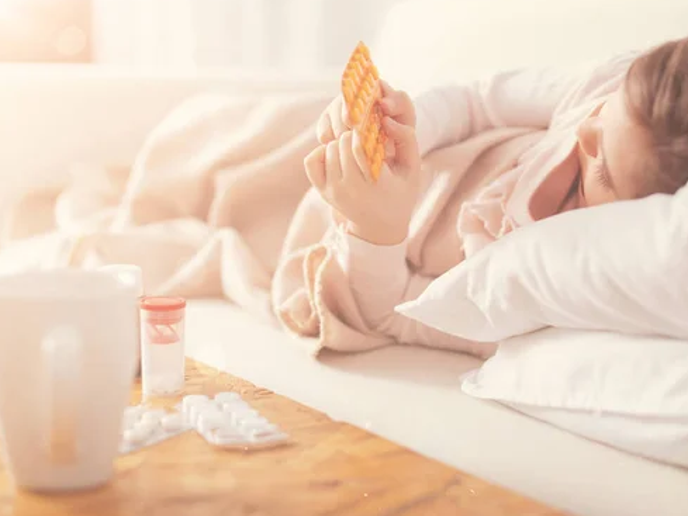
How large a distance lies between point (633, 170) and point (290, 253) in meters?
0.49

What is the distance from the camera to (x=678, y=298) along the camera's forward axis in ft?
2.20

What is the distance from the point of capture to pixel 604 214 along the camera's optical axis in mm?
738

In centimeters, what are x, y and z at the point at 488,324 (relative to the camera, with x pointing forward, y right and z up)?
(82, 12, -5)

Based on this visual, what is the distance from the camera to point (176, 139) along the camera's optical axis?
1548mm

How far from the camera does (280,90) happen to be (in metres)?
1.79

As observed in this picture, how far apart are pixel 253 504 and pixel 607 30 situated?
75 cm

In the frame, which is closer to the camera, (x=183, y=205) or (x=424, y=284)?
(x=424, y=284)

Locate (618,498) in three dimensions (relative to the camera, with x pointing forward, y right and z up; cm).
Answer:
(61, 17, -15)

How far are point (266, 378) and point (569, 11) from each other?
0.56 meters

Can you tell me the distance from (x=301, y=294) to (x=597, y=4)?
46 cm

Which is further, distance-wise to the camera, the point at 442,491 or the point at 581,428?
the point at 581,428

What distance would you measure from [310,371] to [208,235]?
1.63ft

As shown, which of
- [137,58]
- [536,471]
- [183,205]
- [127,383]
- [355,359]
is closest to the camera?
[127,383]

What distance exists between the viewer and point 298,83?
1.82 metres

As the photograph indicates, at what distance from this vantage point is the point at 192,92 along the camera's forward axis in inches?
70.1

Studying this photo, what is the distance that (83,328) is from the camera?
0.53m

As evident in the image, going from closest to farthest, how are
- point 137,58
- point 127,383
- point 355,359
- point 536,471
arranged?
point 127,383 < point 536,471 < point 355,359 < point 137,58

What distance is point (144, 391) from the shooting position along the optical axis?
29.8 inches

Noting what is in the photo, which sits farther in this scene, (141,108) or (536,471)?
(141,108)

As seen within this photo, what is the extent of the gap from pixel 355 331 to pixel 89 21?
2.08 m

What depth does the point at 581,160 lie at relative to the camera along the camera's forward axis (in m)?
0.88

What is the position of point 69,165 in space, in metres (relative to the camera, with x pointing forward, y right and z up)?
(1.74, -0.47, 0.16)
